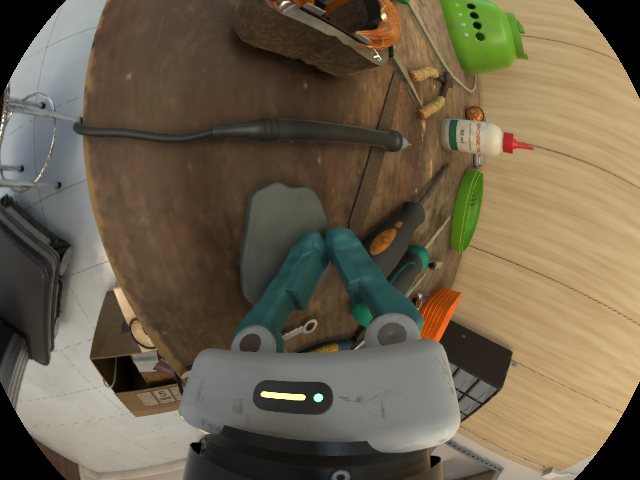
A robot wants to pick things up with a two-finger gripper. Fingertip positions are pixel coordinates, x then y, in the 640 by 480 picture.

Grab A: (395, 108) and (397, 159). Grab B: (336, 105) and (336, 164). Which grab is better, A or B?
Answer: B

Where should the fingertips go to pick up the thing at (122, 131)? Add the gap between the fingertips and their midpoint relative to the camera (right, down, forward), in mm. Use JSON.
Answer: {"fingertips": [[272, 164], [274, 100]], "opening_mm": 33, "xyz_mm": [-23, -52, 91]}

